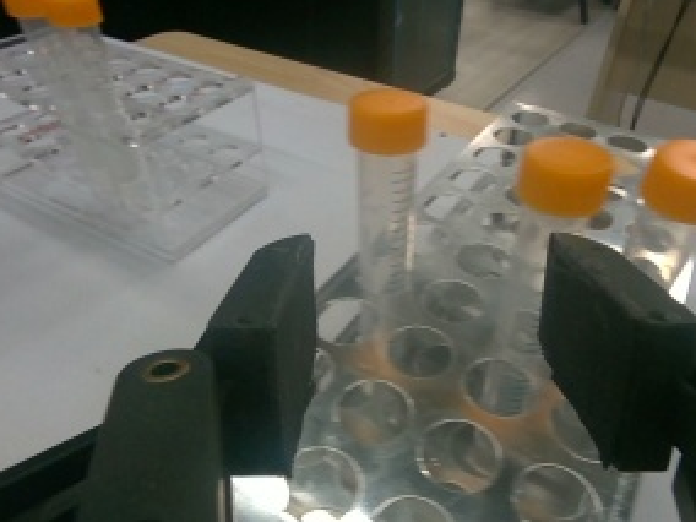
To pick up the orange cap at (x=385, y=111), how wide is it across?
19 millimeters

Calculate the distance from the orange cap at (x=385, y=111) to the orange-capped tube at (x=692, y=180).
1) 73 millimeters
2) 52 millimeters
1

